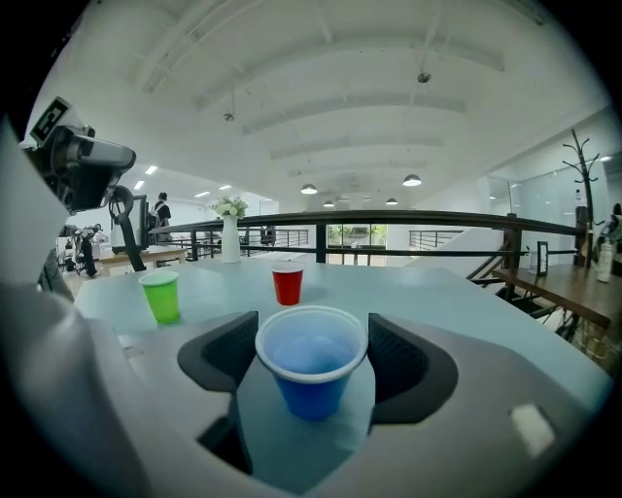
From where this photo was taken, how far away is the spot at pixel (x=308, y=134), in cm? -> roughly 361.4 centimetres
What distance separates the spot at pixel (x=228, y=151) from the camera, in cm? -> roughly 319.5 centimetres
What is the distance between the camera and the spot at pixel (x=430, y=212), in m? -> roughly 0.693 metres
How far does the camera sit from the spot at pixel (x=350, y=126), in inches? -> roughly 126.5 inches
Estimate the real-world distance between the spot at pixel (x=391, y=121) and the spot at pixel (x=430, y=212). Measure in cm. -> roughly 376.7 centimetres
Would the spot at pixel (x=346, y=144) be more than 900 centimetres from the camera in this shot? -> no
